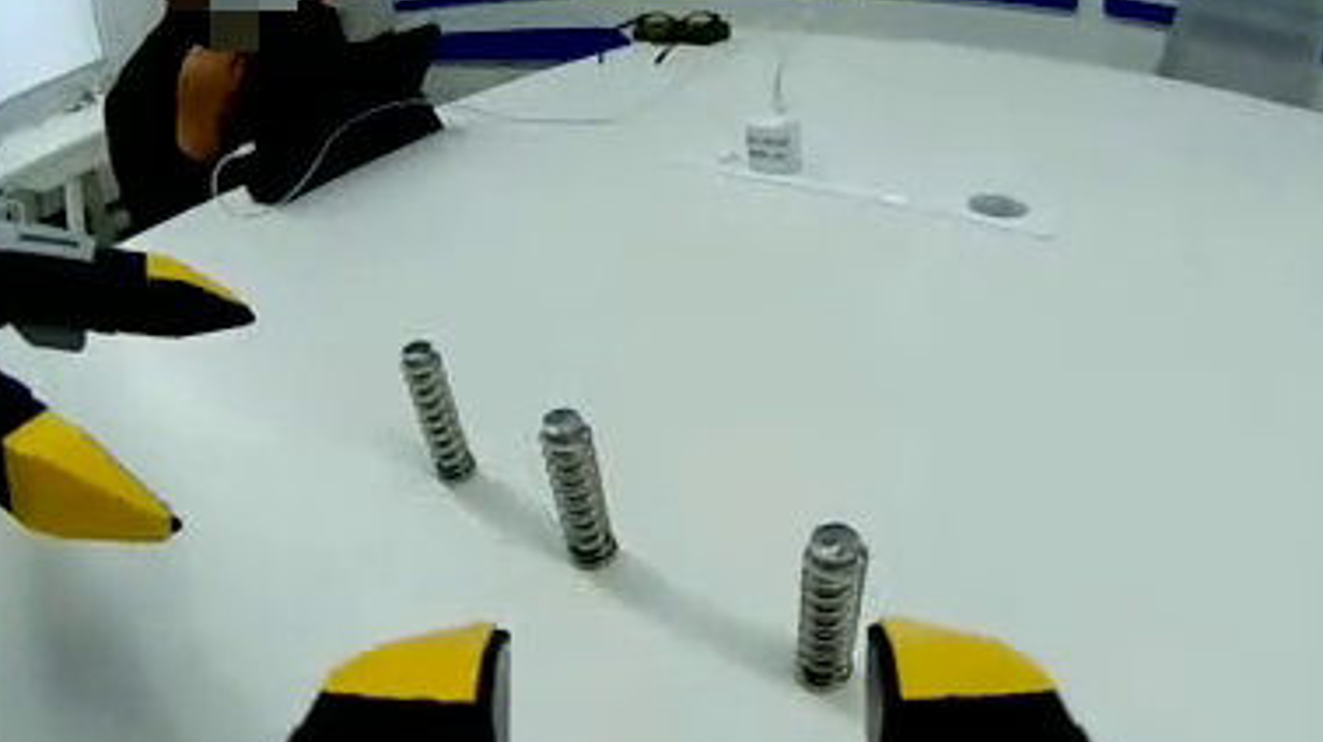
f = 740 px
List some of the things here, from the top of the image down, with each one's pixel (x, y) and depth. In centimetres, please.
- white bottle: [771, 141]; 52.6 cm
- silver metal spring: [425, 376]; 25.2 cm
- silver metal spring: [565, 439]; 20.8 cm
- silver metal spring: [834, 558]; 15.6 cm

